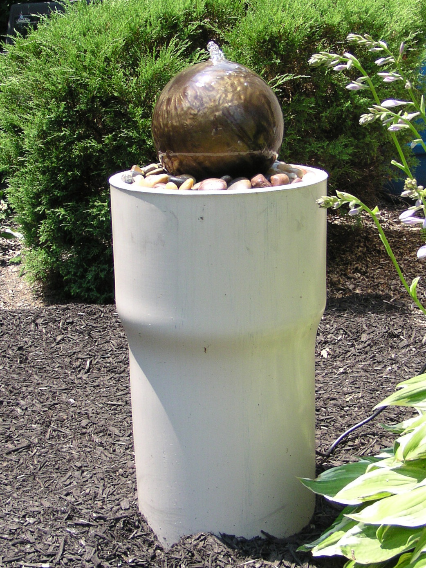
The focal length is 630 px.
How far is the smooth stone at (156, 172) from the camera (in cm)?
265.6
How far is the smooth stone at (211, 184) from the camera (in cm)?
222.1
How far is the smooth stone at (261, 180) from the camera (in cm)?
229.7
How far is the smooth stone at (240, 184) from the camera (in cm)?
226.8
